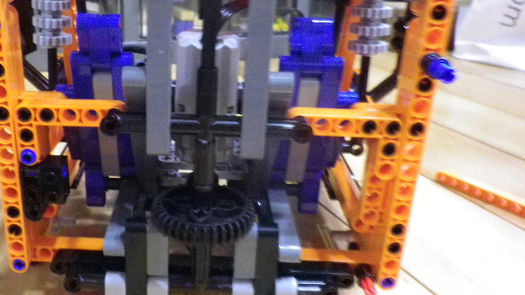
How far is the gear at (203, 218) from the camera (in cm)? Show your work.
Endpoints: (152, 214), (255, 215)
True size ≈ 3.8 cm
Apparent size = √((255 - 152)² + (215 - 214)²) = 103 px
Focal length ≈ 550 px
Depth = focal length × true size / apparent size = 550 × 3.8 / 103 = 20.3 cm
